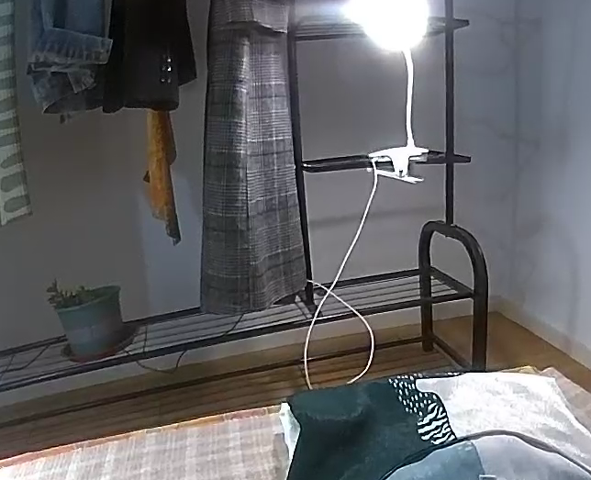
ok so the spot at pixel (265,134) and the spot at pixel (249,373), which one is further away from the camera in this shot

The spot at pixel (249,373) is further.

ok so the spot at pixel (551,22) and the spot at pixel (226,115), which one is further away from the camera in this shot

The spot at pixel (551,22) is further.

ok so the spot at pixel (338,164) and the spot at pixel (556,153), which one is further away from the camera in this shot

The spot at pixel (556,153) is further.

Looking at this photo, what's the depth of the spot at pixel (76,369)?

Close to 44.0 in.

